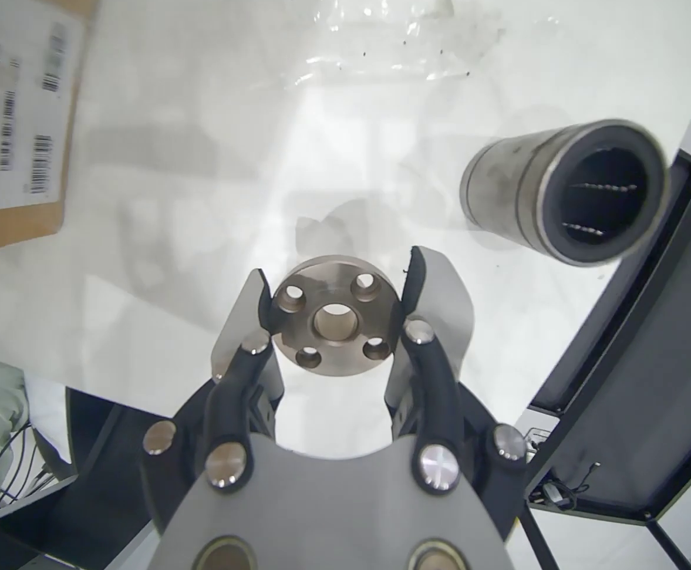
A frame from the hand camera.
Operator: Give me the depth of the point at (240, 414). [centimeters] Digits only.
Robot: 7.0
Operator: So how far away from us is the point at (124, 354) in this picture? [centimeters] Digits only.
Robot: 20.5
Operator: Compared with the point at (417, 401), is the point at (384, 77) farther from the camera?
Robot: yes
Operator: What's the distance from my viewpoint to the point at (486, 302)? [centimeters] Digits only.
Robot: 18.2
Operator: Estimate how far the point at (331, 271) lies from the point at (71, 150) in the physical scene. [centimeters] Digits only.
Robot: 18.2
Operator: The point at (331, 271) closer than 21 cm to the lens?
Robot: yes
